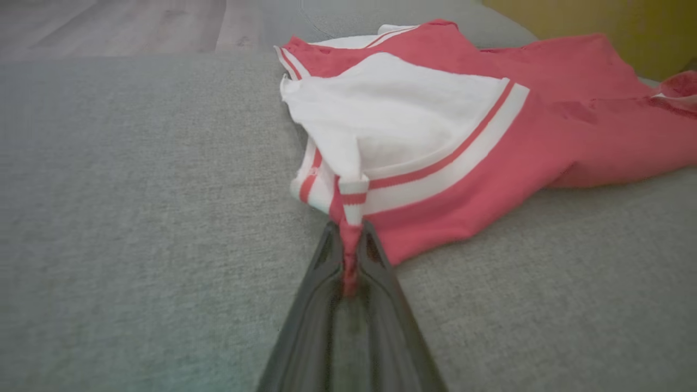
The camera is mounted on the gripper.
1. What's the camera's distance to pixel (543,201)? I need it in cm. Round it. Tell me briefly.
Measured from the camera, pixel (543,201) is 13 centimeters away.
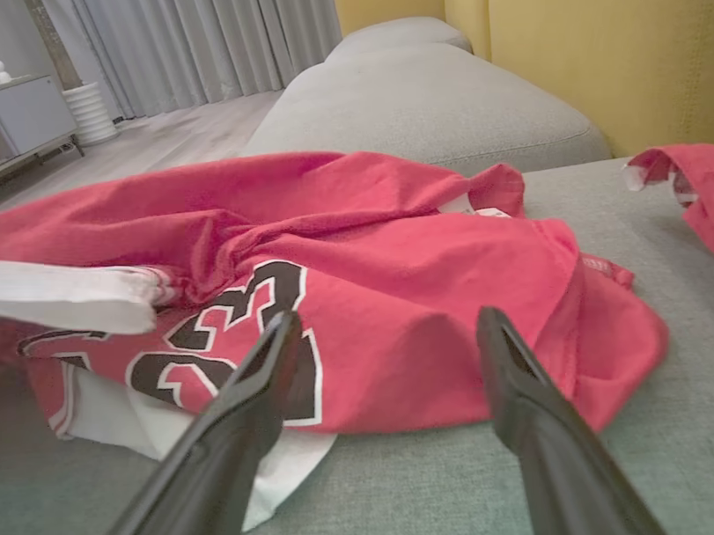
2. What's the camera's distance to pixel (22,56)? I need it in cm. Round it. Tell me briefly.
Measured from the camera, pixel (22,56) is 283 centimeters away.
